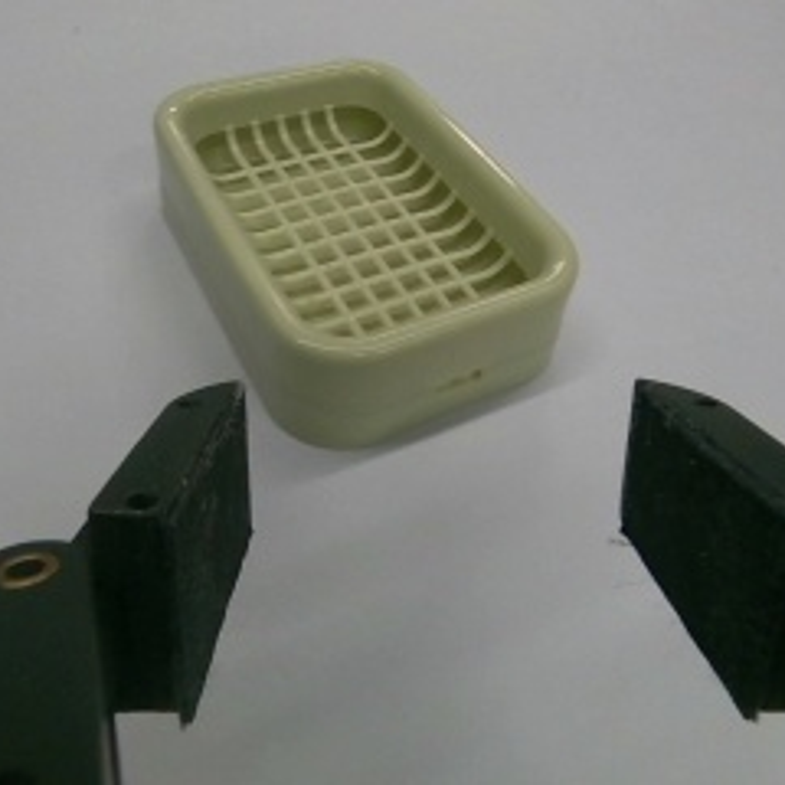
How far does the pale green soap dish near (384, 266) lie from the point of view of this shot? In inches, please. 7.7in.
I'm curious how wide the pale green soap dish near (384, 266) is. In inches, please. 3.5in.
